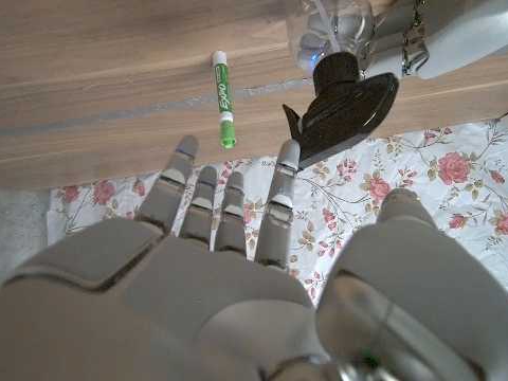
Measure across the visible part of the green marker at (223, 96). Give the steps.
Actual size ~ 12.2 cm
Edge pixels: (218, 51), (229, 147)
Size in the image = sqrt((229 - 218)**2 + (147 - 51)**2) = 97 px
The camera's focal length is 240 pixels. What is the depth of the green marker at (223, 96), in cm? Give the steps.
Depth = focal length * actual size / size in the image = 240 * 12.2 / 97 = 30.2 cm
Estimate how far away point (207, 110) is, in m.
0.415
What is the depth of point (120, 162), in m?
0.548
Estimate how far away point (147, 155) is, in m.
0.534
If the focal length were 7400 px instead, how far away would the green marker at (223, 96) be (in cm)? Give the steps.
Depth = focal length * actual size / size in the image = 7400 * 12.2 / 97 = 930.7 cm
